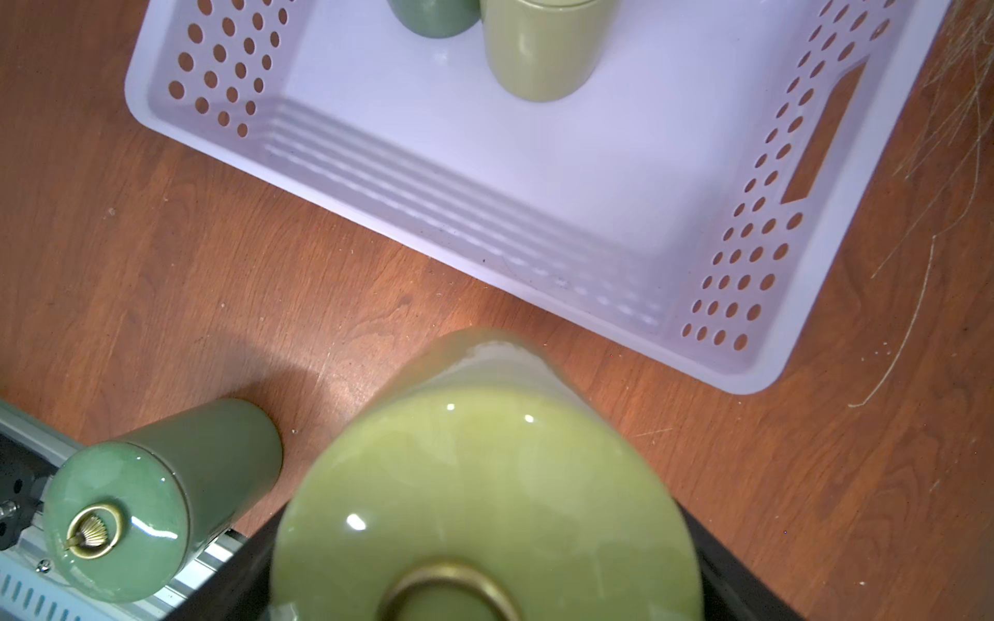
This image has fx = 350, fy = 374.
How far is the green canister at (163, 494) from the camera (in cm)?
17.1
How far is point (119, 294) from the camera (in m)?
0.255
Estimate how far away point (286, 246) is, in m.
0.248
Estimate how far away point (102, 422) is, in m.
0.259
